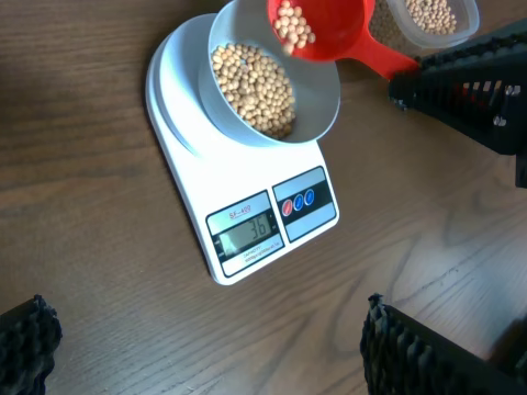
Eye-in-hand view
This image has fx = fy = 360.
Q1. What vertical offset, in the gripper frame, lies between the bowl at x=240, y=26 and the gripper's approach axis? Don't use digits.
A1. seven centimetres up

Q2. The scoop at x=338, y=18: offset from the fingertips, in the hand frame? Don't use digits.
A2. eight centimetres to the right, eight centimetres up, eighteen centimetres forward

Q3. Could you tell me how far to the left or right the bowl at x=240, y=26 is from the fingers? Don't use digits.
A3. two centimetres to the right

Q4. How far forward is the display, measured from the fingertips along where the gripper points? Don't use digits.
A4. twenty centimetres

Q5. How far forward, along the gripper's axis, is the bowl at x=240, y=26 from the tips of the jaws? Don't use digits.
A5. twenty-six centimetres

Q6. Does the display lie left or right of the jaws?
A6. right

